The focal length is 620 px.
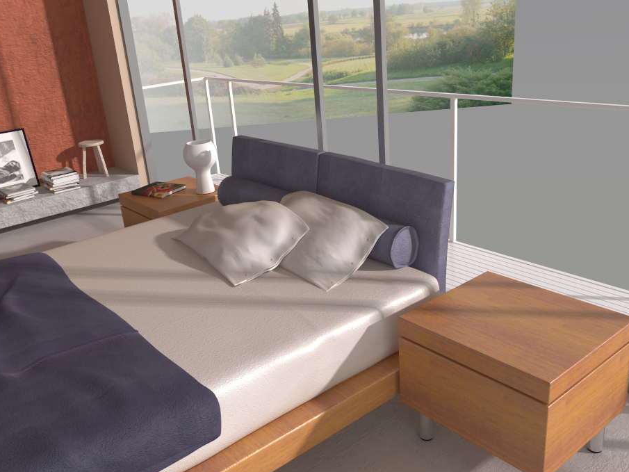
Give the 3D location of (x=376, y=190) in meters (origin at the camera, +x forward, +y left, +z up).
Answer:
(2.94, -0.29, 0.22)

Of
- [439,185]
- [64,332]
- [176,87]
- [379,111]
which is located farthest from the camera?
[176,87]

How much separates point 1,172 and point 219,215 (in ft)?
11.6

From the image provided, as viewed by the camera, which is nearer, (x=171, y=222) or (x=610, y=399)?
(x=610, y=399)

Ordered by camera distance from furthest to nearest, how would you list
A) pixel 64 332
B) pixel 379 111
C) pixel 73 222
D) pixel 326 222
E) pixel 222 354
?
pixel 73 222, pixel 379 111, pixel 326 222, pixel 64 332, pixel 222 354

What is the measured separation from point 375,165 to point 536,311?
1.05 metres

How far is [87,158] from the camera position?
621 cm

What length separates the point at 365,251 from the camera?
2.71m

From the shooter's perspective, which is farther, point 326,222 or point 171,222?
point 171,222

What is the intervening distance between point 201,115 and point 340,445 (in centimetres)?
2123

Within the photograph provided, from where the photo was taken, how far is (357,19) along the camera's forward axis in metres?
21.5

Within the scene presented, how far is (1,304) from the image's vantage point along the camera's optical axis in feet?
8.41

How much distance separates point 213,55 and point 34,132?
17.0 m

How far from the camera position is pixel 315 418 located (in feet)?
7.29

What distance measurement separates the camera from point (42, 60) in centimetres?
574

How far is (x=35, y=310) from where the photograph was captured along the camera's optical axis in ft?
8.36

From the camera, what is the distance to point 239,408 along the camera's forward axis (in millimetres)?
2057

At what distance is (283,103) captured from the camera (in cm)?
2251

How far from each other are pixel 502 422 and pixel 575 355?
328mm

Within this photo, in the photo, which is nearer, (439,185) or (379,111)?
(439,185)

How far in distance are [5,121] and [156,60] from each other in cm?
1733

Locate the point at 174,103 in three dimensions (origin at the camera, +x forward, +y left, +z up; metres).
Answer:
(22.49, 5.13, 4.82)

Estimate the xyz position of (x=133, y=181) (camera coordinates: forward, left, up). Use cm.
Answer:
(597, 176, 53)
